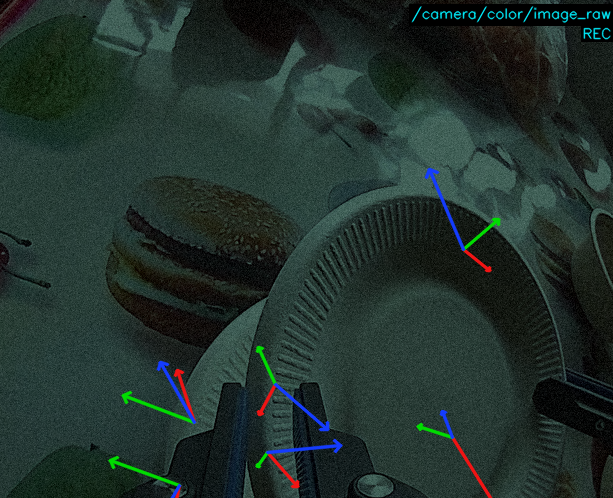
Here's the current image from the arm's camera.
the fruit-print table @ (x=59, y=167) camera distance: 18.4cm.
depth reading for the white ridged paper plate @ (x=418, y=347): 17.9cm.
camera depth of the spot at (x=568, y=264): 37.1cm.
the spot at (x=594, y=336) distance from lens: 34.1cm.
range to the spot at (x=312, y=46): 33.2cm.
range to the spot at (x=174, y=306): 18.2cm.
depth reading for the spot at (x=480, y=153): 37.8cm.
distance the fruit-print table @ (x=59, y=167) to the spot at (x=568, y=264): 39.8cm.
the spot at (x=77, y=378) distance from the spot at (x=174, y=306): 5.0cm.
